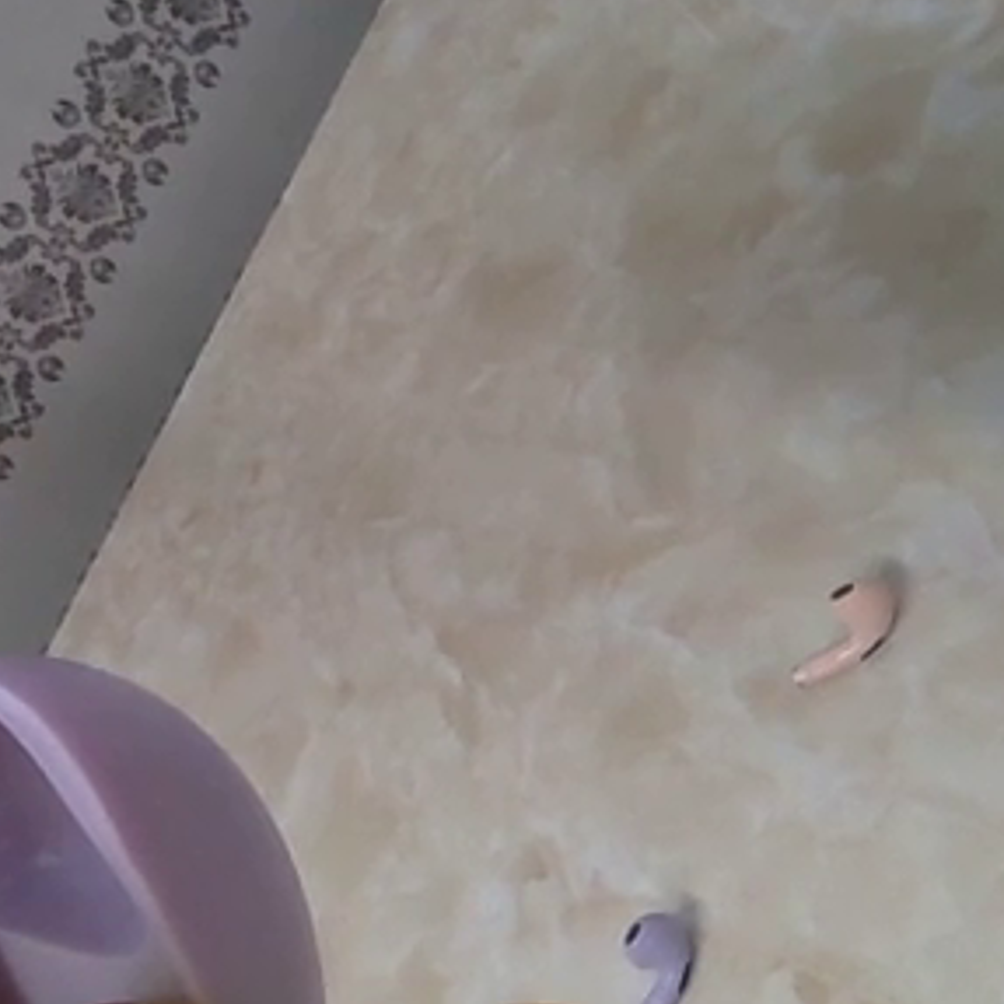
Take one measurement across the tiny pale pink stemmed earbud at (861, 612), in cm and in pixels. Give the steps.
Actual span ≈ 2.9 cm
Edge pixels: (829, 677), (881, 574)
Apparent span = √((881 - 829)² + (677 - 574)²) = 115 px
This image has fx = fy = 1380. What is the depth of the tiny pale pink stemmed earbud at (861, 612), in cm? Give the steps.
Depth = focal length × actual span / apparent span = 1380 × 2.9 / 115 = 34.8 cm
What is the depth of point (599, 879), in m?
0.378
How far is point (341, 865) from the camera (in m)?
0.462
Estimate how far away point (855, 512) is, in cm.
36.2
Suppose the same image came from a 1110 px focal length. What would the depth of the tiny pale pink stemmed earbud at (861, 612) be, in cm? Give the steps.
Depth = focal length × actual span / apparent span = 1110 × 2.9 / 115 = 28.0 cm
